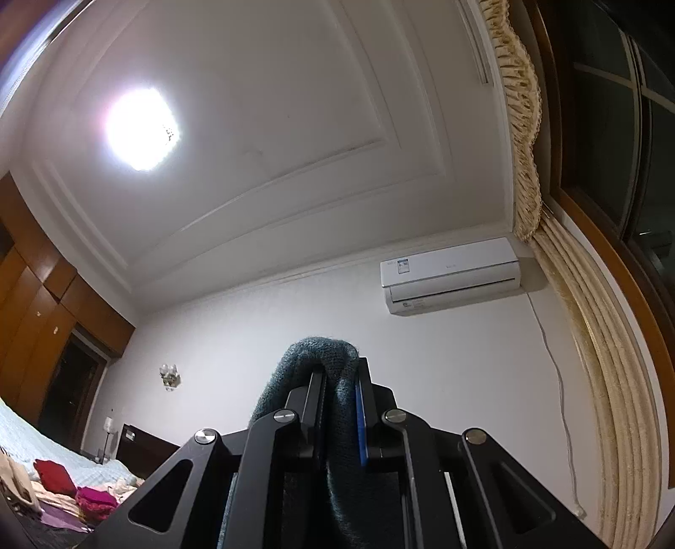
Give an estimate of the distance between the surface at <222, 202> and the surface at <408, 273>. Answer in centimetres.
141.4 cm
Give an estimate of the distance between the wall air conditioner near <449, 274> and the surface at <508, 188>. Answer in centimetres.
80.3 cm
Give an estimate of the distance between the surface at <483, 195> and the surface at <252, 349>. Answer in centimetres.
192.8 cm
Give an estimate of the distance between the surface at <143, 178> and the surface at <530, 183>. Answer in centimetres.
269.0 cm
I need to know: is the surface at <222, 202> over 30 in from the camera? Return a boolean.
True
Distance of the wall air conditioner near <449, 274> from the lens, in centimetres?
134.3 cm
